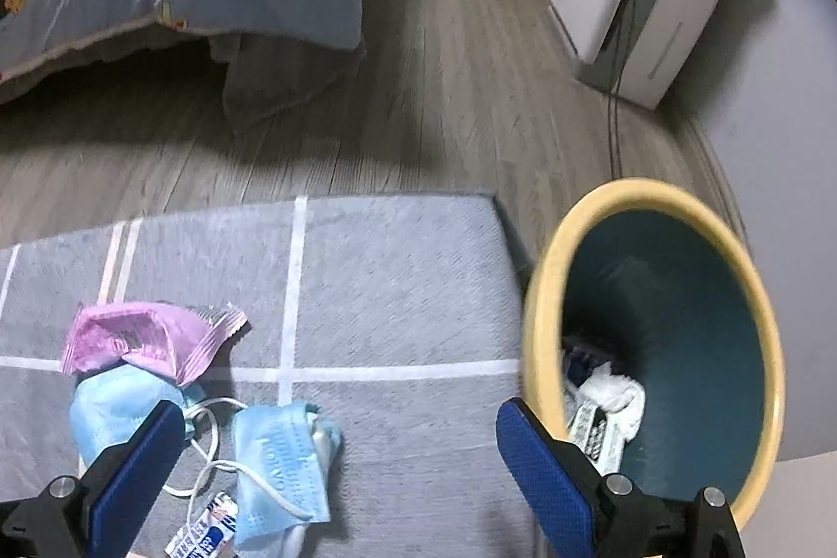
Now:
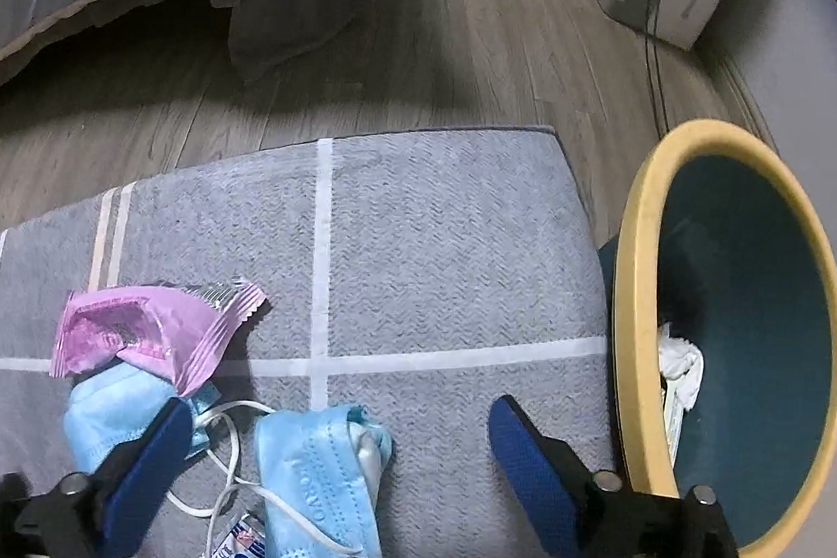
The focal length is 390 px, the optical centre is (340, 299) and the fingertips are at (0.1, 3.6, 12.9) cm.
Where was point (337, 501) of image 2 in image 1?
[295, 474]
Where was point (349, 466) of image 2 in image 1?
[305, 444]
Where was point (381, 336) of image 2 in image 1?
[335, 353]
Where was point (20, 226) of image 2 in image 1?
[33, 242]
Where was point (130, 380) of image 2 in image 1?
[133, 377]
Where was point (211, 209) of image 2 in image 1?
[207, 246]
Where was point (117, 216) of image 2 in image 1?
[126, 245]
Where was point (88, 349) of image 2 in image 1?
[97, 351]
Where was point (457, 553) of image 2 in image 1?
[395, 534]
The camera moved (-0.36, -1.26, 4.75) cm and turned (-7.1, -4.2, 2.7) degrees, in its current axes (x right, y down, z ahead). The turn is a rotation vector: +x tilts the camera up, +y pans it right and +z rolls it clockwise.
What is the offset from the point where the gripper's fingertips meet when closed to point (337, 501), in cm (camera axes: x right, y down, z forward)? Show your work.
Same point in image 1: (295, 474)
Lens distortion: large, but it has little effect on this depth
Corrected for the turn = (295, 474) rotated by (7.1, 4.2, -2.7) degrees = (332, 419)
Parallax in y = 419 - 501 = -82 px
Pixels from centre = 419 - 299 = 120 px
Depth = (focal length × move down - pixels from centre × move ahead) / parallax = (390 × (-1.26) - 120 × 4.75) / (-82) = (-491.4 - 570) / (-82) = -1061.4 / (-82) = 12.9 cm
Right of the camera ≈ -0.1 cm
Down from the camera ≈ 7.4 cm
Offset = (right, down, depth) - fingertips = (-0.1, 7.4, 12.9) - (0.1, 3.6, 12.9) = (-0.2, 3.8, 0.0) cm
Would the fingertips close on that exact spot? no
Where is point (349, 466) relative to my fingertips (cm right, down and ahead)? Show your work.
Same point in image 1: (305, 444)
Lens distortion: small
Corrected for the turn = (305, 444) rotated by (7.1, 4.2, -2.7) degrees = (340, 392)
Parallax in y = 392 - 466 = -74 px
Pixels from centre = 392 - 299 = 93 px
Depth = (focal length × move down - pixels from centre × move ahead) / parallax = (390 × (-1.26) - 93 × 4.75) / (-74) = (-491.4 - 441.75) / (-74) = -933.15 / (-74) = 12.6 cm
Right of the camera ≈ 0.3 cm
Down from the camera ≈ 5.8 cm
Offset = (right, down, depth) - fingertips = (0.3, 5.8, 12.6) - (0.1, 3.6, 12.9) = (0.2, 2.2, -0.3) cm
Would the fingertips close on that exact spot? no
